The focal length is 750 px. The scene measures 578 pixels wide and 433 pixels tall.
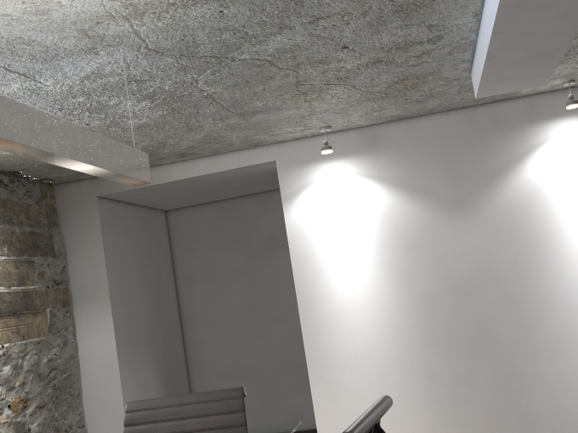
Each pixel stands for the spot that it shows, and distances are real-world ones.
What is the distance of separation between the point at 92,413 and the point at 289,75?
293 cm

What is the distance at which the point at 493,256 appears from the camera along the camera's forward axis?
4.74 meters

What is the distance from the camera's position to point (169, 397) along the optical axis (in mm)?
2850

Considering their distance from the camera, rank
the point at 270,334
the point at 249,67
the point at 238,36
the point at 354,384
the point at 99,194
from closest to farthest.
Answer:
the point at 238,36 < the point at 249,67 < the point at 354,384 < the point at 99,194 < the point at 270,334

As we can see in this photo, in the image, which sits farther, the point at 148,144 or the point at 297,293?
the point at 297,293

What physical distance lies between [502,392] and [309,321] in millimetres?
1289

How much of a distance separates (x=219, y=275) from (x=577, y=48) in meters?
3.64

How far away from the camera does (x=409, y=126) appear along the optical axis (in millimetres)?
4899

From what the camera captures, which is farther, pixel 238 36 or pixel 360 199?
pixel 360 199

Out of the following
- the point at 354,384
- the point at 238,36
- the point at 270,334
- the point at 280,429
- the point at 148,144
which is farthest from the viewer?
the point at 270,334

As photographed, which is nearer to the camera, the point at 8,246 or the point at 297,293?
the point at 8,246

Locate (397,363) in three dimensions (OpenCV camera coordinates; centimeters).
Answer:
(69, 94, 481)

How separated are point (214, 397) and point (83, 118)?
5.45ft

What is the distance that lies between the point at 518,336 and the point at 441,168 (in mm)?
1162

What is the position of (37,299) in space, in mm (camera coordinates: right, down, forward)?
(-1589, 524, 4803)

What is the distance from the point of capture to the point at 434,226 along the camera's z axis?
4.82 meters

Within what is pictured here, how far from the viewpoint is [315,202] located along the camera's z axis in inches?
196

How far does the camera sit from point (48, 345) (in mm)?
4858

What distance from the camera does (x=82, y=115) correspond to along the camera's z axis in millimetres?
3660

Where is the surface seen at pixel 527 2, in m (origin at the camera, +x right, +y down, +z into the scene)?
(0.82, -0.74, 2.58)

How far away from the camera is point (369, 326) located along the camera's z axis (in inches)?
191

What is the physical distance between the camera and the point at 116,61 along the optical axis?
9.74 ft

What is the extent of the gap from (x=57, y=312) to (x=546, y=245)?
10.5ft
